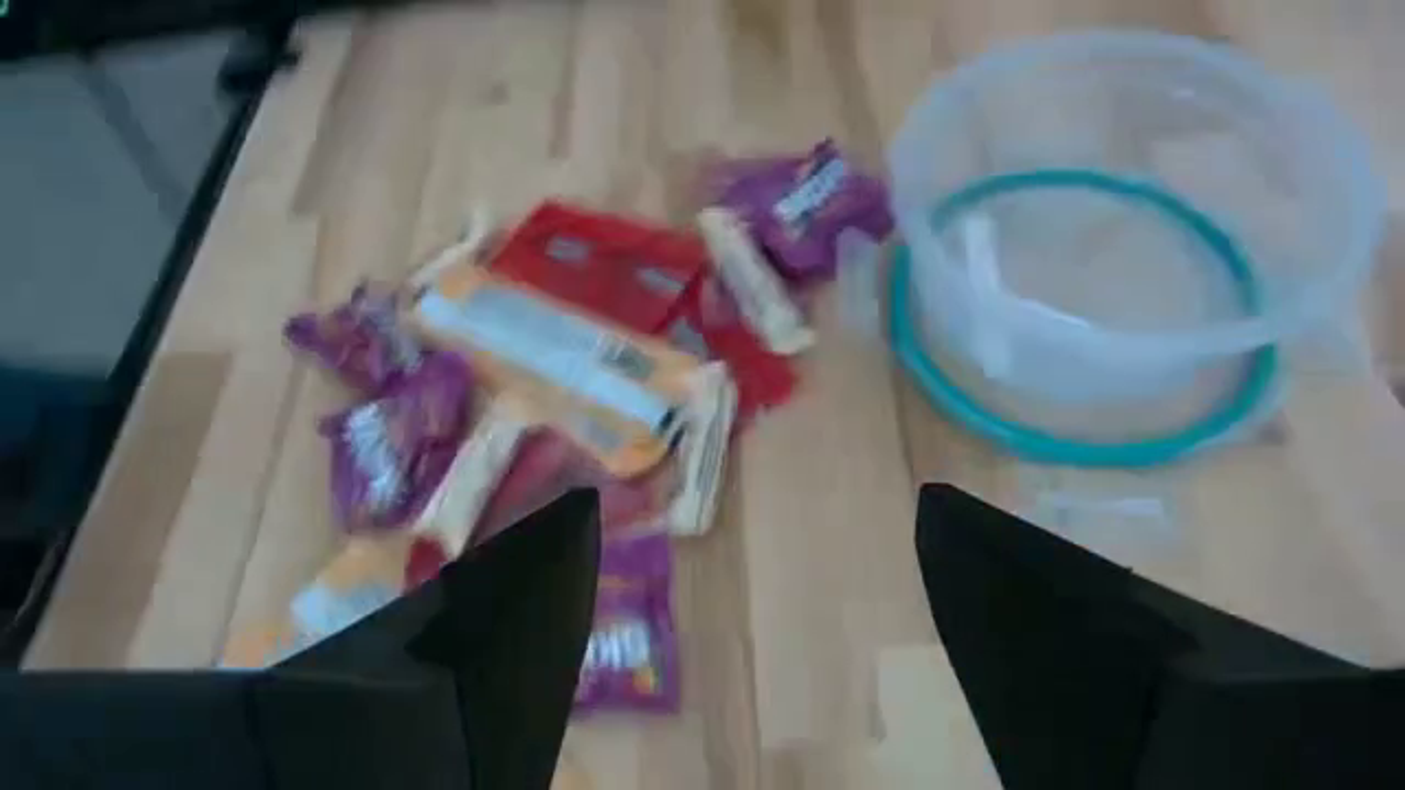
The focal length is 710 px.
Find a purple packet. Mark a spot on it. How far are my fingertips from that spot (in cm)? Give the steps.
Where the fingertips would meet: at (767, 517), depth ~ 10.9 cm
Purple packet: at (631, 679), depth ~ 26.0 cm
Forward = object depth - fingertip depth = 26.0 - 10.9 = 15.1 cm
Right of the fingertips ~ -3.5 cm
Down from the fingertips ~ 8.5 cm
Distance = sqrt(forward**2 + right**2 + down**2) = sqrt(15.1**2 + (-3.5)**2 + 8.5**2) = 17.7 cm
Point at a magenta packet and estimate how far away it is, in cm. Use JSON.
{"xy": [802, 198], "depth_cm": 34.7}
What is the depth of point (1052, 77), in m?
0.393
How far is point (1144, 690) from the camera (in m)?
0.061
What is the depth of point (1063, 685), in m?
0.072
